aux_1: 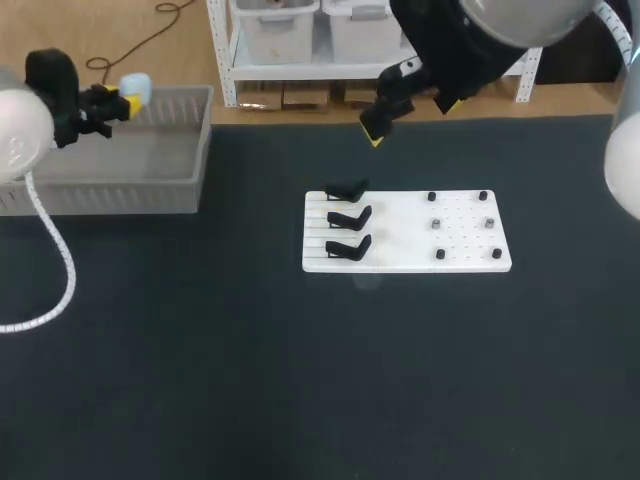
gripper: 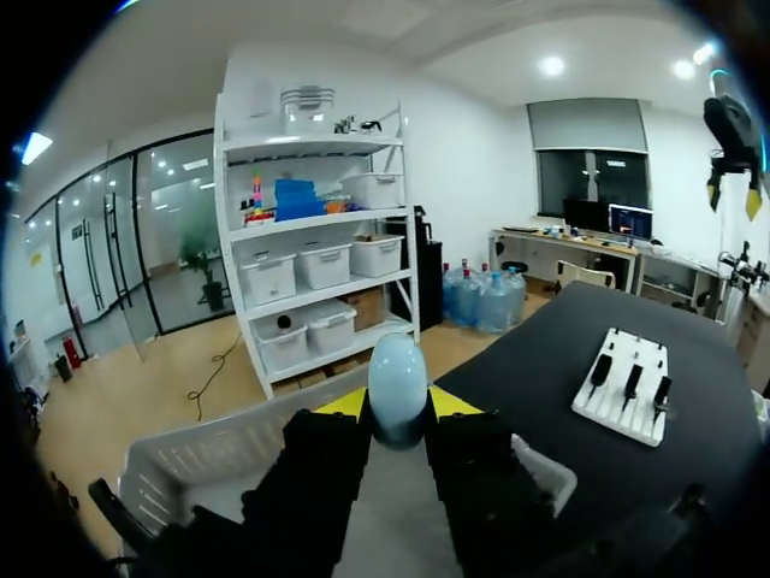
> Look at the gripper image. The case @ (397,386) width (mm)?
approximately 25 millimeters
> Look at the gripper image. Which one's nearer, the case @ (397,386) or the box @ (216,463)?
the case
